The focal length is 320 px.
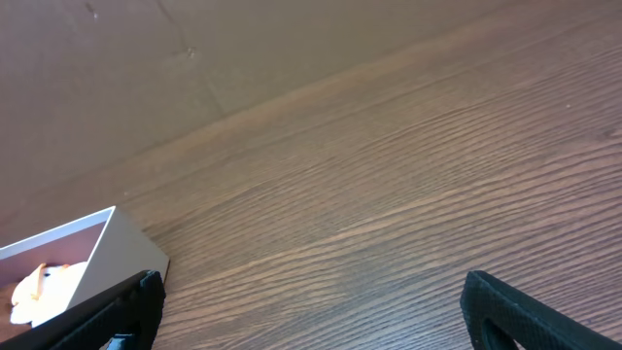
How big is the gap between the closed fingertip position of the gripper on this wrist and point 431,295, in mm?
177

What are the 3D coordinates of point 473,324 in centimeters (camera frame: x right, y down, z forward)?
(4.7, 4.2, 8.8)

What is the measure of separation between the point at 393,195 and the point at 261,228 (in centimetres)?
14.5

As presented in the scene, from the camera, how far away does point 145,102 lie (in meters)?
0.574

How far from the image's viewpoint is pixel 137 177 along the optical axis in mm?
547

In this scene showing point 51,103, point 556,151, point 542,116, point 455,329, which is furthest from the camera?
point 51,103

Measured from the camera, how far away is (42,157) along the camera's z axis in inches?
23.68

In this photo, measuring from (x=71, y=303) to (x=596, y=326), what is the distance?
0.349 m

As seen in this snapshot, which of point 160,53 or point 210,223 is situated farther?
point 160,53

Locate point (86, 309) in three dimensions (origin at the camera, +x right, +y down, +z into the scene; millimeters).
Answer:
(-48, 30, 68)

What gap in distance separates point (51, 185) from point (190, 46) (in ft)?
1.376

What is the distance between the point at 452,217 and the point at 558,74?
0.257m

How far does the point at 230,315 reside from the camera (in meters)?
0.278

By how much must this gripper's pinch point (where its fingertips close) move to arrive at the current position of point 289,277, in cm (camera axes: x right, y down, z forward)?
(-1.7, 6.0, 19.3)

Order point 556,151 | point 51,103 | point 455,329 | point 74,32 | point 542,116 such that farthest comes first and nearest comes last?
point 51,103, point 74,32, point 542,116, point 556,151, point 455,329

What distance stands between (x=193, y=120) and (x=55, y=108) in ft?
0.763

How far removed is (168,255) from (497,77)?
0.475 metres

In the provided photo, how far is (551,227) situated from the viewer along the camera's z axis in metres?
0.243

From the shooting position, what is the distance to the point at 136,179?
0.540m

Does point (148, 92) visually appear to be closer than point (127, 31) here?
No

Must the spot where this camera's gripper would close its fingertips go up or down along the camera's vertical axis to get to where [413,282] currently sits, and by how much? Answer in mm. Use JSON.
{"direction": "down", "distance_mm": 51}

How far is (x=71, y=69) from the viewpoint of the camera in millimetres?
521

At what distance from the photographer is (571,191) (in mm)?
260

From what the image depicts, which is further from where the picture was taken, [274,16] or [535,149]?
[274,16]

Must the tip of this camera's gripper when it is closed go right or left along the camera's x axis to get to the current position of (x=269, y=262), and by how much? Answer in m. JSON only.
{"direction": "left", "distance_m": 0.037}

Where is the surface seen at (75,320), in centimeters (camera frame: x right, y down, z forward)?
(-4.7, 3.0, 6.4)

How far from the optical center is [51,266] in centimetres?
33.1
